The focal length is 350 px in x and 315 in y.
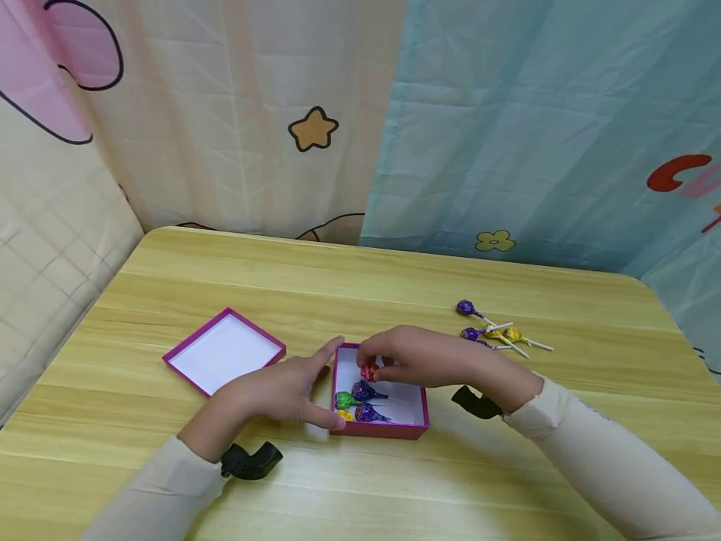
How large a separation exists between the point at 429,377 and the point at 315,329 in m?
0.227

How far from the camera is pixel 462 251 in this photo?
2.633 ft

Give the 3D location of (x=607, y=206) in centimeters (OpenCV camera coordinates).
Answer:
(48.1, -14.0, 71.8)

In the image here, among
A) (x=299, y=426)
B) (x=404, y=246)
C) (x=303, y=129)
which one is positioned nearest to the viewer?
(x=299, y=426)

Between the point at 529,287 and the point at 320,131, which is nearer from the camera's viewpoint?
the point at 320,131

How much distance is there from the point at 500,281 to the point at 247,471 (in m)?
0.547

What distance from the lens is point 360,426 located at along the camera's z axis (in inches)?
17.59

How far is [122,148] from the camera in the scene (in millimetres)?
585

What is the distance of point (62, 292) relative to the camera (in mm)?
507

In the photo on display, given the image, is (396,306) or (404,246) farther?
(404,246)

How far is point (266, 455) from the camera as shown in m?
0.366

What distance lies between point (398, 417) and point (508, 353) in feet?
0.725

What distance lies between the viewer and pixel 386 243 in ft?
2.433

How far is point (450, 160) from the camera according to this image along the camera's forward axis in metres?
0.613

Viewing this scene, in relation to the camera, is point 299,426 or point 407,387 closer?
point 299,426

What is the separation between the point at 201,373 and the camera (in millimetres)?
460

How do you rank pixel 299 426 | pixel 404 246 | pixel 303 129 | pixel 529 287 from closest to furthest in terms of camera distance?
pixel 299 426
pixel 303 129
pixel 529 287
pixel 404 246

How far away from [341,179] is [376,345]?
0.389m

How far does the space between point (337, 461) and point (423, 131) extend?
531 mm

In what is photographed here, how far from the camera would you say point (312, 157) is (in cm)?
61.6

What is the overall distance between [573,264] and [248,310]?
0.745 meters

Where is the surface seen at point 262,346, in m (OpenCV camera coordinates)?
(-0.143, 0.122, 0.496)

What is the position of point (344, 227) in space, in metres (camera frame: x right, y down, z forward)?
(-0.036, -0.104, 0.758)
